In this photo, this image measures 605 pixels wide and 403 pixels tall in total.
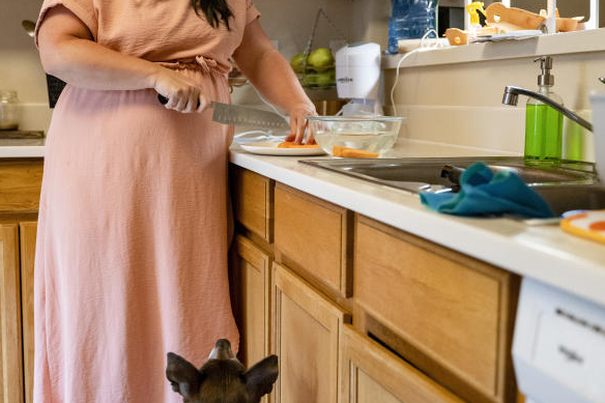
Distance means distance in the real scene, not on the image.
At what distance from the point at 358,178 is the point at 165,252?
544 millimetres

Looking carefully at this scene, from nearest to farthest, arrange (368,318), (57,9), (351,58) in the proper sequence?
(368,318), (57,9), (351,58)

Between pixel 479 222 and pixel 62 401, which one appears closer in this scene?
pixel 479 222

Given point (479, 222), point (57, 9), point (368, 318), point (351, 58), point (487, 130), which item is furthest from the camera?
point (351, 58)

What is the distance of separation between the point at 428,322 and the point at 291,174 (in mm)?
444

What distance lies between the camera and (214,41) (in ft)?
4.91

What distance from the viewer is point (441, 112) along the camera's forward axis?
1928mm

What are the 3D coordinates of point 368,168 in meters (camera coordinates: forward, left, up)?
(1.23, -0.11, 0.06)

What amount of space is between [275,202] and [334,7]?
1356 mm

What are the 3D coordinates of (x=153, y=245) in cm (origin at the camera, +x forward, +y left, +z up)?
(149, 30, -9)

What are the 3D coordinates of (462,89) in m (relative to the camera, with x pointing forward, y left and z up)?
(1.83, -0.40, 0.28)

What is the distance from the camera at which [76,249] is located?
146 cm

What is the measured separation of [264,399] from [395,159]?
541 millimetres

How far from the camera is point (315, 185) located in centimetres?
109

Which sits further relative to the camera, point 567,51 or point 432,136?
point 432,136

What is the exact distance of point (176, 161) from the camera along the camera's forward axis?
1462 mm

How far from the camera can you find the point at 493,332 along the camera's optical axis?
70cm

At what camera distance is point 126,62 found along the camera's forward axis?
1.34 m

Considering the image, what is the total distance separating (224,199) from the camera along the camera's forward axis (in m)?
1.58

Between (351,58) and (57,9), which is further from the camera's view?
(351,58)

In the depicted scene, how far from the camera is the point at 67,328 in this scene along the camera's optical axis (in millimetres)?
1494

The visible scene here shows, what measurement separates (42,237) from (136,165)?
0.29m

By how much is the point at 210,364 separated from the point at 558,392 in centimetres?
73
